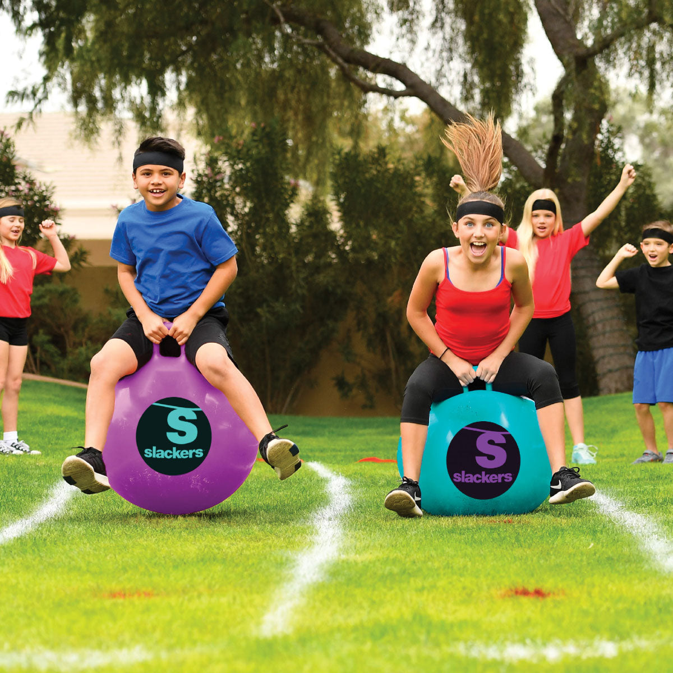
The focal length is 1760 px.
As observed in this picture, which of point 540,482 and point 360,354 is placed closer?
point 540,482

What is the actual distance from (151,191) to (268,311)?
19.8m

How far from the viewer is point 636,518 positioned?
348 inches

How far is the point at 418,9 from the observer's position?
1108 inches

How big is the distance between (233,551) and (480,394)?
88.7 inches

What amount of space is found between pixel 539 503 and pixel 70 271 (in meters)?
24.0

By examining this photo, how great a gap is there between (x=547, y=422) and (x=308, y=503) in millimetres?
1696

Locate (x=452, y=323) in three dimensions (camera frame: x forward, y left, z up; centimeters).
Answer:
(961, -63, 7)

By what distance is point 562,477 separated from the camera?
9.18 meters

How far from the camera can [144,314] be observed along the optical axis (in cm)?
913

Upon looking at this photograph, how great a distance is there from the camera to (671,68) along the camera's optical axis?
24062mm

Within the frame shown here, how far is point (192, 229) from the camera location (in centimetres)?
934

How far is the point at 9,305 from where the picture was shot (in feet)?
49.9

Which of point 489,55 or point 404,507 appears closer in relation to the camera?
point 404,507

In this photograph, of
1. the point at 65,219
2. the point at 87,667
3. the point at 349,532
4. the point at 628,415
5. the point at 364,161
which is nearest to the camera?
the point at 87,667

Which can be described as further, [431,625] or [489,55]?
[489,55]

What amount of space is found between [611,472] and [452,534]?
5.47 meters

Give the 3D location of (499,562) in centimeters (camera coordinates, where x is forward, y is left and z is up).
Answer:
(672, -62, -86)

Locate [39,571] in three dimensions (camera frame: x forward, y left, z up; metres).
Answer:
(6.50, 1.09, -0.87)

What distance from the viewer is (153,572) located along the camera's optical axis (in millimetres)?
6398

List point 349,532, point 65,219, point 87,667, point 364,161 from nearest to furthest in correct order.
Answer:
point 87,667, point 349,532, point 364,161, point 65,219

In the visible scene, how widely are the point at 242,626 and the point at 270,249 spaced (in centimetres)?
2468

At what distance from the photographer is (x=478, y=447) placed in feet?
29.0
